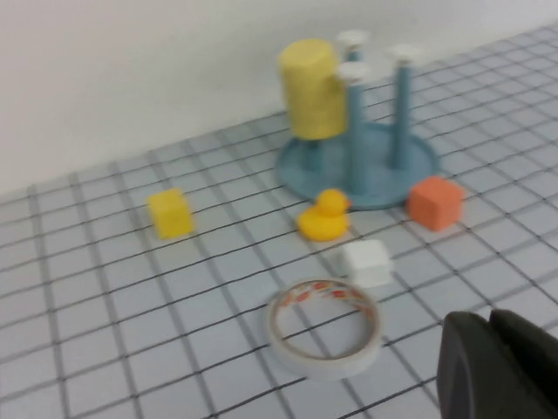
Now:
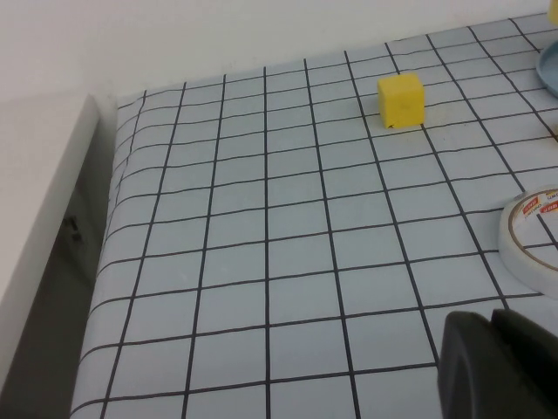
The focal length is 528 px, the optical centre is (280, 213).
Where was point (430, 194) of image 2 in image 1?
[208, 300]
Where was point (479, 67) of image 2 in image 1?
[233, 170]
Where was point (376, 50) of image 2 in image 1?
[143, 158]
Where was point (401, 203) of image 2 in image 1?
[185, 314]
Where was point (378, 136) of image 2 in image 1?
[156, 248]
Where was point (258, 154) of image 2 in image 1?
[37, 285]
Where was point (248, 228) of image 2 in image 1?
[37, 372]
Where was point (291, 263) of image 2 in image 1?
[88, 400]
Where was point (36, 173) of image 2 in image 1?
out of view
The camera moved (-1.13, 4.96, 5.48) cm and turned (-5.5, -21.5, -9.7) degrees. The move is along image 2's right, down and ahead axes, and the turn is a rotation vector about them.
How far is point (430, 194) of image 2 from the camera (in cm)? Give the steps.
In image 1: (208, 300)
Lens distortion: small
Without the rotation = (208, 300) rotated by (5.5, 21.5, 9.7) degrees = (398, 253)
Disparity in y = 253 − 194 = 59 px
Pixels from centre = 253 − 213 = 40 px
Depth = (focal length × move down − pixels from centre × move ahead) / disparity = (528 × 4.96 − 40 × 5.48) / 59 = (2618.88 − 219.2) / 59 = 2399.68 / 59 = 40.7 cm
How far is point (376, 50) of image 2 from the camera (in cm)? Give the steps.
In image 1: (143, 158)
Lens distortion: small
Without the rotation = (143, 158) rotated by (5.5, 21.5, 9.7) degrees = (359, 102)
Disparity in y = 102 − 50 = 52 px
Pixels from centre = 102 − 213 = -111 px
Depth = (focal length × move down − pixels from centre × move ahead) / disparity = (528 × 4.96 − (-111) × 5.48) / 52 = (2618.88 − (-608.28)) / 52 = 3227.16 / 52 = 62.1 cm
